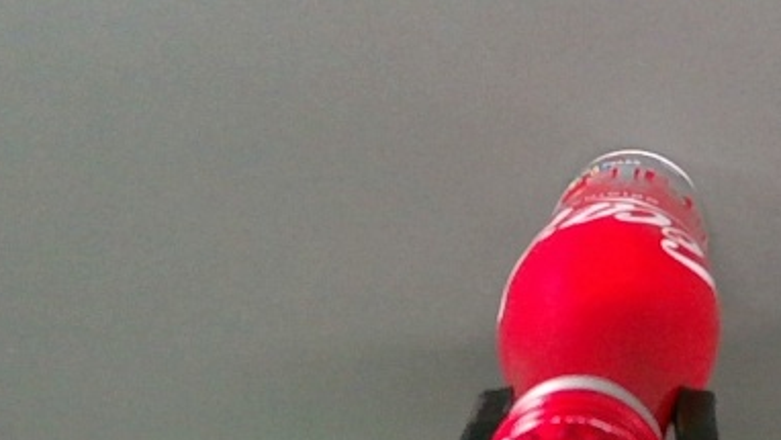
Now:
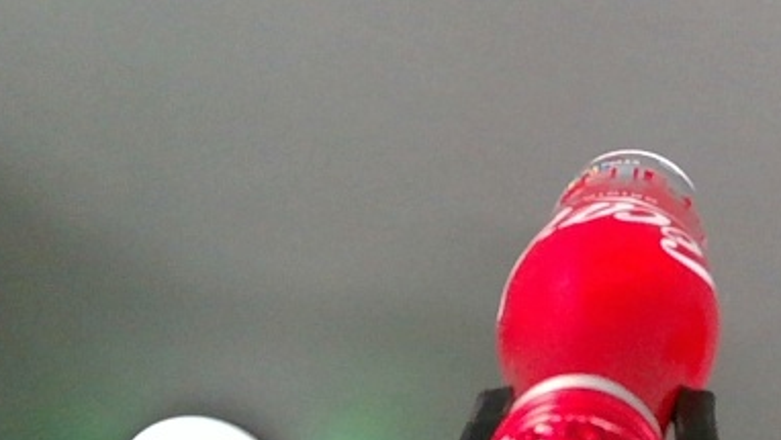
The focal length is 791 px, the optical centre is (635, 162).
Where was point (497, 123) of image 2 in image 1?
[249, 62]
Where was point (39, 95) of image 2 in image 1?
out of view
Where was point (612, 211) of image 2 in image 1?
moved
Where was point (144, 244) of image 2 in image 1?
out of view
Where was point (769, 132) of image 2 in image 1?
out of view
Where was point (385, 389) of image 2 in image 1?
out of view
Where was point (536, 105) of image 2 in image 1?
[303, 13]
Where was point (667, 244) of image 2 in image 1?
moved
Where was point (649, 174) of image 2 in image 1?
moved
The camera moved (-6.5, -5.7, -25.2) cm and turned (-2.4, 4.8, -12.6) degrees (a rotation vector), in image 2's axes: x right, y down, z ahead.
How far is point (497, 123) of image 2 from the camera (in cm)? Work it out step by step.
Match in image 1: (249, 62)
Lens distortion: small
Without the rotation = (249, 62) rotated by (2.4, -4.8, 12.6) degrees = (197, -71)
Parallax in x = 197 - 497 = -300 px
Pixels from centre = 197 - 635 = -438 px
Depth = (focal length · move right - pixels from centre · move ahead) / parallax = (791 · (-6.5) - (-438) · (-25.2)) / (-300) = (-5141.5 - 11037.6) / (-300) = -16179.1 / (-300) = 53.9 cm
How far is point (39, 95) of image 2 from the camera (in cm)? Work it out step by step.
Match in image 1: out of view, so can't triangulate
Depth ≈ 54.8 cm
